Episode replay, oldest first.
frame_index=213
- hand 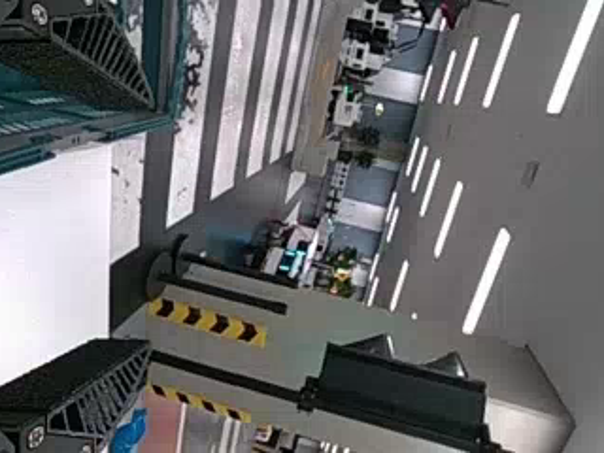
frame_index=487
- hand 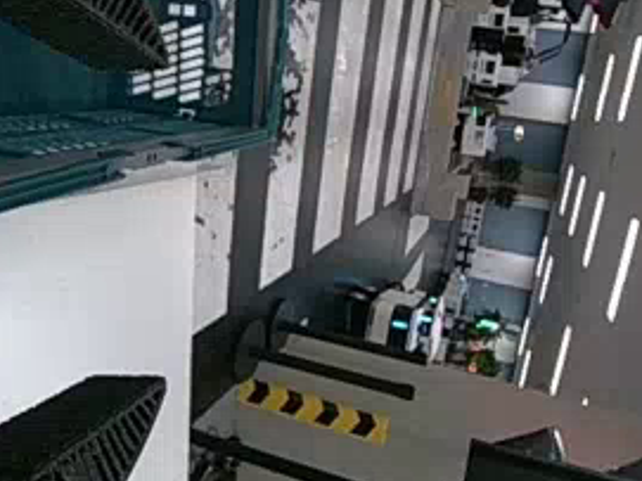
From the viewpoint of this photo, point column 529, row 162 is 12.08 m away.
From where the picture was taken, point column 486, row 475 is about 1.64 m away.
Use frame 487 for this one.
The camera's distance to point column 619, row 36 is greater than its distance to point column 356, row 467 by 6.06 m.
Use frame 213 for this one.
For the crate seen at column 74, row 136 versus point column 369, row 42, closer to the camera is the crate seen at column 74, row 136.
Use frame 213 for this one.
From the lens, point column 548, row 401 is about 2.50 m away.
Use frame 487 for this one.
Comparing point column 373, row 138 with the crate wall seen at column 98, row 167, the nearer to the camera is the crate wall seen at column 98, row 167.
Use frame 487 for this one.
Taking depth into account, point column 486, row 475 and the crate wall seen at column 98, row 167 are 1.71 m apart.
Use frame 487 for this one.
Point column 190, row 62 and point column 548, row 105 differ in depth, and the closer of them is point column 190, row 62.
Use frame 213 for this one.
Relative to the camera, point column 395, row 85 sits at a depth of 13.90 m.
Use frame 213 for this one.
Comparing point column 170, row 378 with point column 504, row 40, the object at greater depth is point column 504, row 40.
